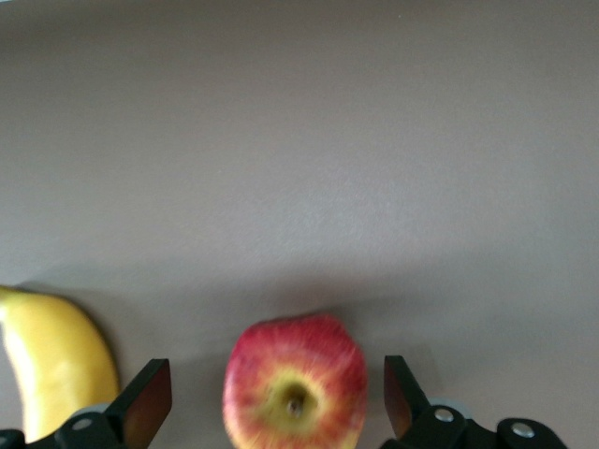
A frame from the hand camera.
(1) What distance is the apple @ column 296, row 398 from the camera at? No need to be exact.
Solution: 16 centimetres
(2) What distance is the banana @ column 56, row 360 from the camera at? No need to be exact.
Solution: 19 centimetres
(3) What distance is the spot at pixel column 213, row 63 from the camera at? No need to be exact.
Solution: 23 centimetres
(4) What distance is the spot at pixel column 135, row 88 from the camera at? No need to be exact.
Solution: 23 centimetres
